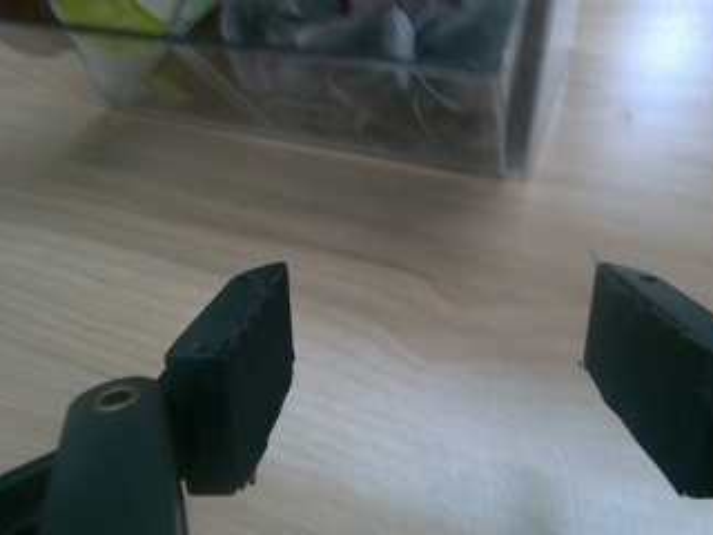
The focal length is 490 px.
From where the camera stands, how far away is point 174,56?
0.715 ft

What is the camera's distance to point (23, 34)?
0.239 meters

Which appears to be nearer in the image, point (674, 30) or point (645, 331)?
point (645, 331)

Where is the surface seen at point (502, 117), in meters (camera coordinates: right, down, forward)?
(0.055, -0.057, 0.179)

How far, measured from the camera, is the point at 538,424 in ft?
0.489

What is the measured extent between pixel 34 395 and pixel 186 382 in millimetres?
155

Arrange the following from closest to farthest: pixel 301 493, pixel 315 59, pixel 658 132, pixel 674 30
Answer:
pixel 301 493
pixel 315 59
pixel 658 132
pixel 674 30

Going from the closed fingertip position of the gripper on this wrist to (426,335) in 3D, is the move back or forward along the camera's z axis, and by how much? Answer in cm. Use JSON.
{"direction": "forward", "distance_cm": 6.5}

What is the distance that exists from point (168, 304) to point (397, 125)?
12.1cm

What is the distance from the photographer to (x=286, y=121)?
243 millimetres

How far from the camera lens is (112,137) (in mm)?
295

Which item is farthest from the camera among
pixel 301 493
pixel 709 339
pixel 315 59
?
pixel 315 59

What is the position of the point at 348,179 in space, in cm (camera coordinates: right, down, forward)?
(-0.3, -4.3, 23.7)

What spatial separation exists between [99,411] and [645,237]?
19.6cm

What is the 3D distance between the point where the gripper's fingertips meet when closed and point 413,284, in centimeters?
8.0

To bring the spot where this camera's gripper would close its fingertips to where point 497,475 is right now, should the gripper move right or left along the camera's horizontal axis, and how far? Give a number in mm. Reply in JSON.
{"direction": "right", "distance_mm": 24}

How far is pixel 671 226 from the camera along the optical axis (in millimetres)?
188

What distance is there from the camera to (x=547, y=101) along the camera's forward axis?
0.796 ft

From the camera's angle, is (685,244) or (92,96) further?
(92,96)

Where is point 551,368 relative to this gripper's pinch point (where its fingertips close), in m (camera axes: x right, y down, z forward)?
(0.048, 0.028, 0.048)

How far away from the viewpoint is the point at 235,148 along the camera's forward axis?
0.882 ft

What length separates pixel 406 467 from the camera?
14.8 cm

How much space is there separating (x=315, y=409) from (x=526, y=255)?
0.101m

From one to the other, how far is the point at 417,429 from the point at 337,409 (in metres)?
0.028

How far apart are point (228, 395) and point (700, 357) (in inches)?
2.67

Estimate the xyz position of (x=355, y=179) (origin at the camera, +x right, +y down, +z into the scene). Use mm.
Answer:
(0, -43, 237)
